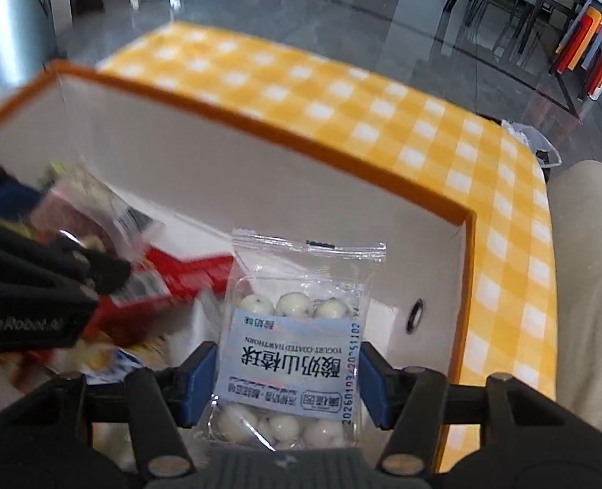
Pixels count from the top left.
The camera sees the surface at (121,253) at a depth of 0.17 m.
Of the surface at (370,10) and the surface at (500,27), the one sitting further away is the surface at (500,27).
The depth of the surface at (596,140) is 1.60 m.
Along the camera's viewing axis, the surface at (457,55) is 1.71 m out.
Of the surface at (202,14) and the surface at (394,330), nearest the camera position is the surface at (394,330).
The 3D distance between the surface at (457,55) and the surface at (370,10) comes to 0.52 m.
